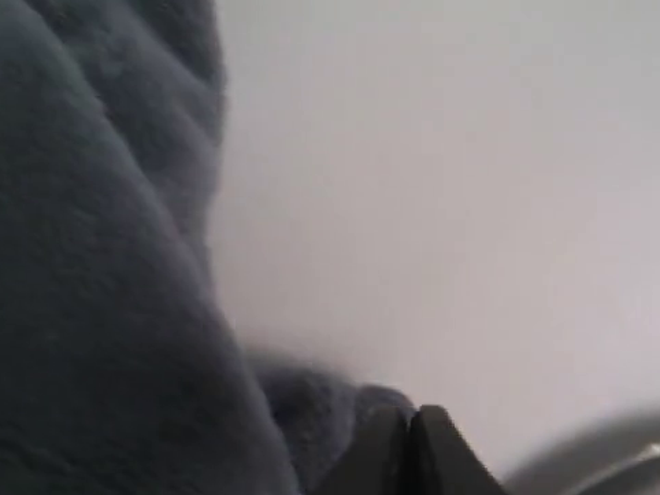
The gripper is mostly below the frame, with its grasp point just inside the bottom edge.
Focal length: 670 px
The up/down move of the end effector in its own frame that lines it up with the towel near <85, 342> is 0.6in up.
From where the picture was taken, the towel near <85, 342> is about 5.6in away.
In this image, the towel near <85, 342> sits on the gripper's left.
